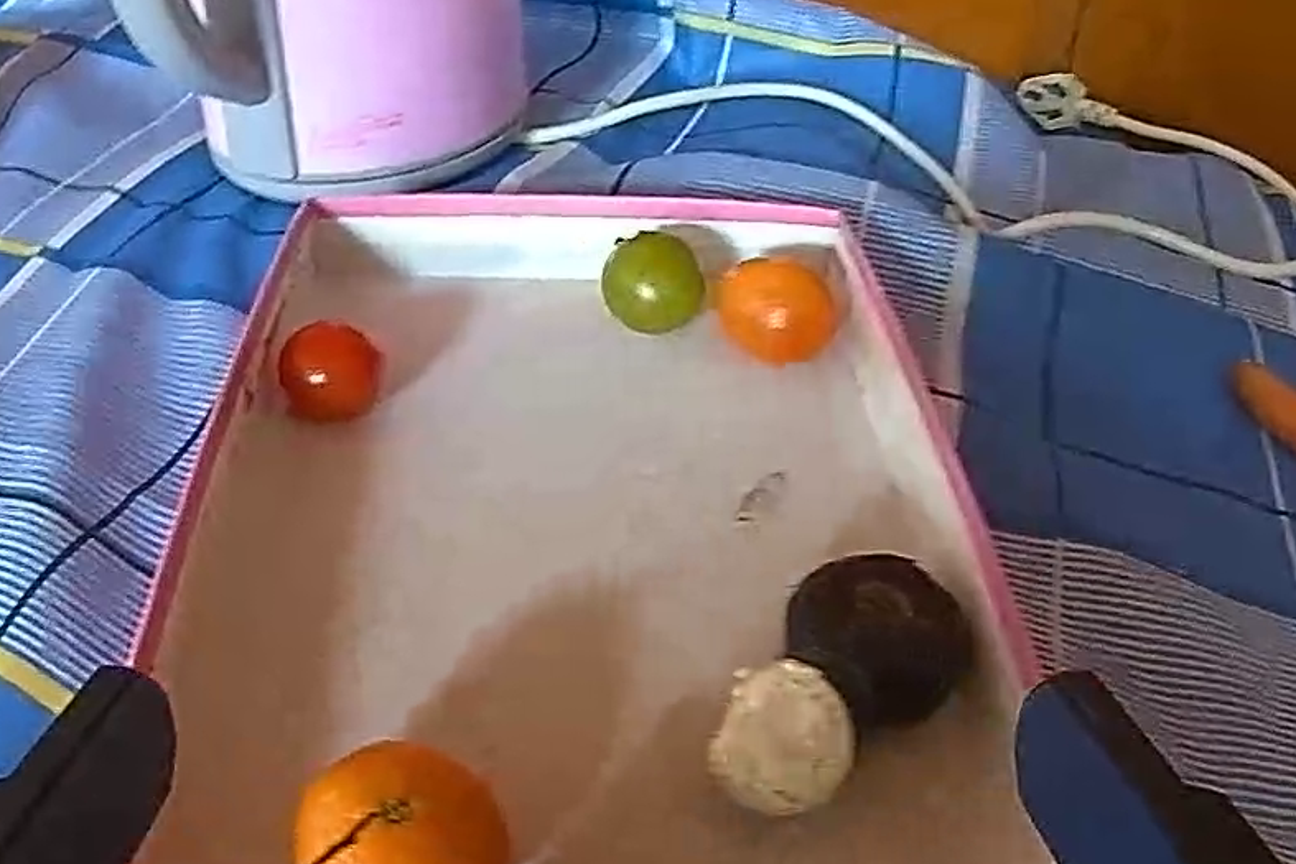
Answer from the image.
<question>Taking horizontal pixel position as a number rising toward the right, does the red tomato at (330, 371) score lower than the green fruit at (654, 278)?</question>
<answer>yes</answer>
<question>Reading the image from left to right, which do you come to first, the red tomato at (330, 371) or the green fruit at (654, 278)?</question>
<answer>the red tomato</answer>
